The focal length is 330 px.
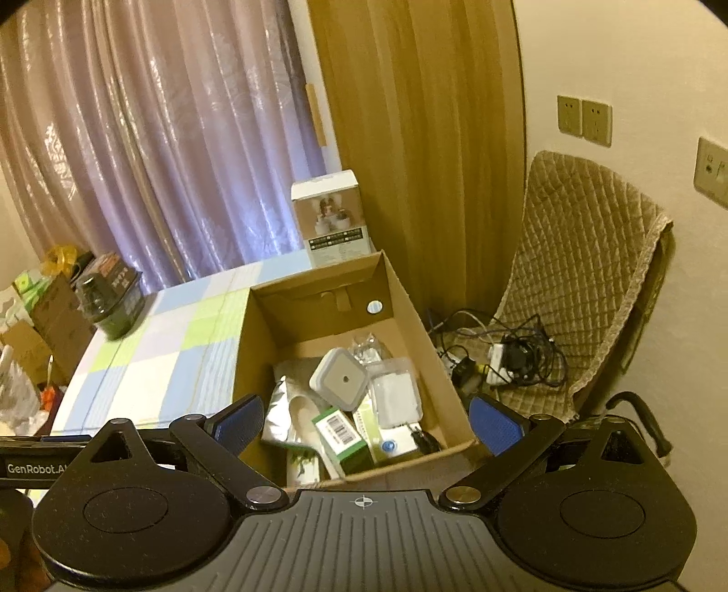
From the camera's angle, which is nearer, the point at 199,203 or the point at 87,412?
the point at 87,412

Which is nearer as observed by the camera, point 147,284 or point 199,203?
point 199,203

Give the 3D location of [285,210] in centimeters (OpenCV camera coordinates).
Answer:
(-37.9, -51.9, 159.0)

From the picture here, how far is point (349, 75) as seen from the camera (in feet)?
1.986

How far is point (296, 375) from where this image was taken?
17.09 inches

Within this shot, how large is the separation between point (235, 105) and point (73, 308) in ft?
3.905

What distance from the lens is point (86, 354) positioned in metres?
0.664

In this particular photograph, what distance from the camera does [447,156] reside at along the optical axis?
2.482 feet

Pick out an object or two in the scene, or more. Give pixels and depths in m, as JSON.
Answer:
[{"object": "white product box", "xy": [332, 219], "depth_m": 0.646}, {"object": "quilted chair", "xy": [583, 283], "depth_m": 0.610}, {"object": "open cardboard box", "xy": [260, 328], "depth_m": 0.492}, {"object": "barcode", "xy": [341, 435], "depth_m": 0.287}, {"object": "dark green jar", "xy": [109, 296], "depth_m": 0.633}]

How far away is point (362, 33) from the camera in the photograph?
0.545 meters

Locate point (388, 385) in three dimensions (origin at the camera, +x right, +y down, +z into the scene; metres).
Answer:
(0.033, 0.087, 0.425)

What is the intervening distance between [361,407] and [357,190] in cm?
40.5

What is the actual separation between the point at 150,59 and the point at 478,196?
1.507 meters

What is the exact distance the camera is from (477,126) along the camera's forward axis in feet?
2.354

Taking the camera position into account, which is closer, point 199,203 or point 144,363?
point 144,363

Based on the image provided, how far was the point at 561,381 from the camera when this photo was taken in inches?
28.21

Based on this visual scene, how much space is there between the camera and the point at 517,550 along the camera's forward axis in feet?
0.133

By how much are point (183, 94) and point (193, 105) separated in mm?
81
